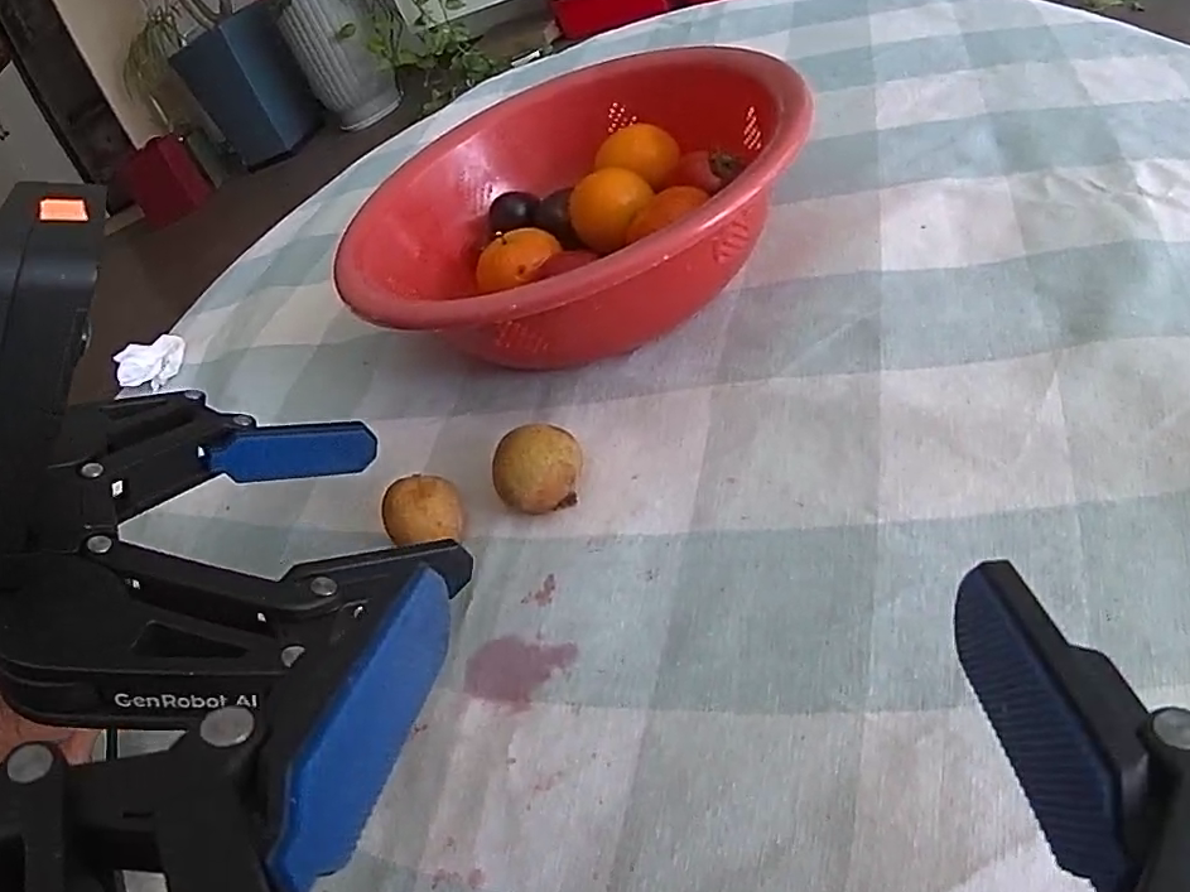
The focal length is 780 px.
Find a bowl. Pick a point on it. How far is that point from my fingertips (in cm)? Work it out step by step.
Where the fingertips would meet: at (703, 578), depth ≈ 12.9 cm
Bowl: at (410, 249), depth ≈ 32.1 cm
Forward = object depth − fingertip depth = 32.1 − 12.9 = 19.2 cm
Right of the fingertips ≈ -12.7 cm
Down from the fingertips ≈ -8.7 cm
Straight-line distance = √(forward² + right² + down²) = √(19.2² + (-12.7)² + (-8.7)²) = 24.6 cm
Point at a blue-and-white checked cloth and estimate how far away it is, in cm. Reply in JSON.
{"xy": [704, 853], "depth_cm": 14.8}
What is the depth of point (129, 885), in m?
0.158
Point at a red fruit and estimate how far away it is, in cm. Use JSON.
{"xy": [690, 163], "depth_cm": 31.0}
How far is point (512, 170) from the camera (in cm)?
36.3
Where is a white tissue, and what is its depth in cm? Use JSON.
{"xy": [143, 362], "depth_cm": 37.7}
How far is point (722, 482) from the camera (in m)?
0.226
